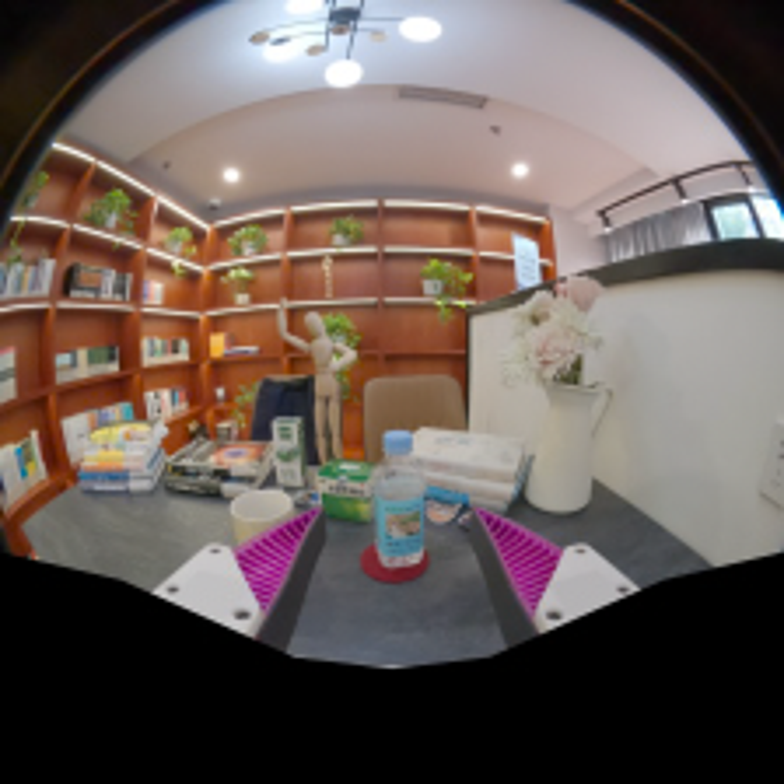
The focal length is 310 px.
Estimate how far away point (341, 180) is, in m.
2.08
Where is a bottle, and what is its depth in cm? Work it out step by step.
Position in the image: (397, 484)
Opposite edges: (376, 498), (421, 498)
Size in the image = 421 - 376 = 45 px
Actual size ≈ 4.7 cm
Distance = focal length · actual size / size in the image = 310 · 4.7 / 45 = 32.4 cm
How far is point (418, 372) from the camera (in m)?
2.61
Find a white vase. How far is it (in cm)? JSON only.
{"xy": [561, 477], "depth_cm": 40.9}
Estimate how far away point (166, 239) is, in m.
1.70
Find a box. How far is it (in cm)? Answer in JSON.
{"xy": [344, 488], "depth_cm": 43.5}
